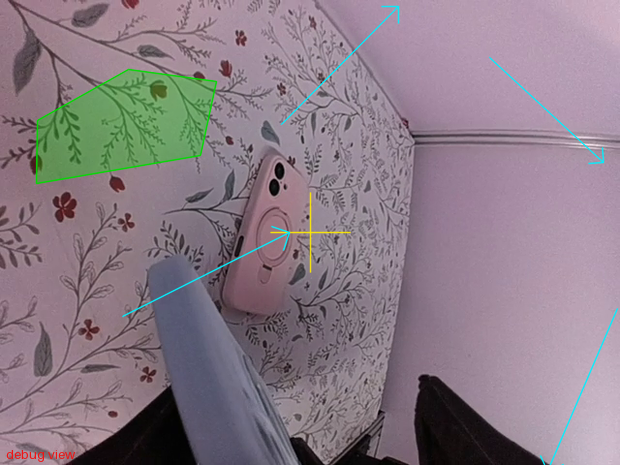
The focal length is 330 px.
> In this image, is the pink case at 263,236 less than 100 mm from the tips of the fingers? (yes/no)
No
